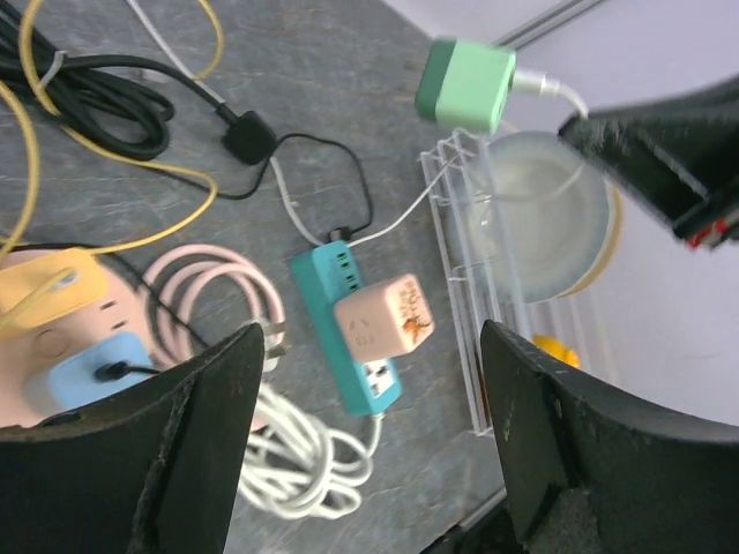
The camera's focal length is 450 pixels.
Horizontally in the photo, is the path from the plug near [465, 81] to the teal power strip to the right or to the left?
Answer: left
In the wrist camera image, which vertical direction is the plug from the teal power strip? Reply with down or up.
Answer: up
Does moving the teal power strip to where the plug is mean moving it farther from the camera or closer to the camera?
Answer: closer
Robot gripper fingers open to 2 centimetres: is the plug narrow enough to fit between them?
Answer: No
